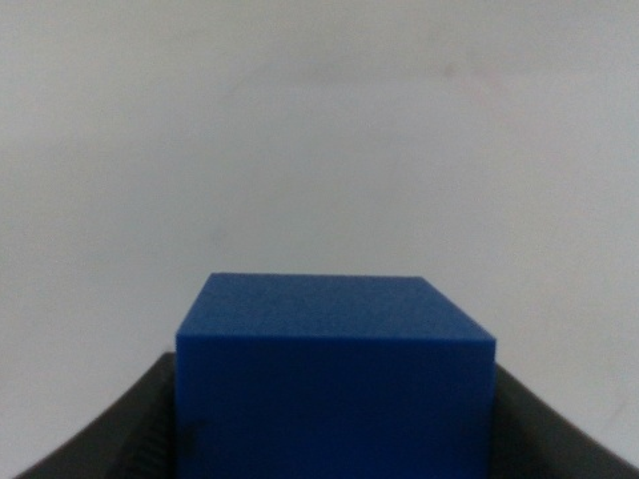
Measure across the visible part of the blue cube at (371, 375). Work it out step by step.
Actual span ≈ 5.3 cm
Opposite edges: (176, 375), (493, 375)
Span in pixels = 493 − 176 = 317 px
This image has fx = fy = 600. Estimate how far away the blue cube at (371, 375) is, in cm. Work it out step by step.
Depth = focal length × actual span ÷ span in pixels = 600 × 5.3 ÷ 317 = 10.0 cm
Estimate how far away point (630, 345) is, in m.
0.288
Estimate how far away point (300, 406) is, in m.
0.100
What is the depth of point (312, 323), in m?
0.108
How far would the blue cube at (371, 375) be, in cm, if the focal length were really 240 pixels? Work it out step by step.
Depth = focal length × actual span ÷ span in pixels = 240 × 5.3 ÷ 317 = 4.0 cm
